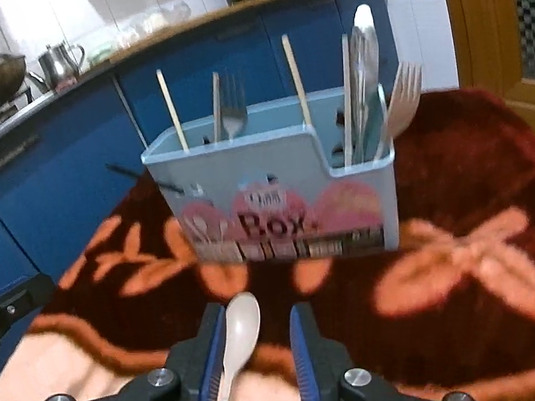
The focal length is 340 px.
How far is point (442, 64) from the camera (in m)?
1.24
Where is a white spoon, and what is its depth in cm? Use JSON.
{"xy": [243, 313], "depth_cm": 23.6}
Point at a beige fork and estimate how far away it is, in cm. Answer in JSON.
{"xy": [408, 81], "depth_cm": 19.3}
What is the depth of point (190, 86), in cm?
79.9
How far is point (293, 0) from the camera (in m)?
0.91
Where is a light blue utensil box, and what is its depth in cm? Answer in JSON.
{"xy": [262, 194], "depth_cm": 24.7}
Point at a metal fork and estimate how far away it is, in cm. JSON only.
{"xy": [234, 114], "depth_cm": 27.7}
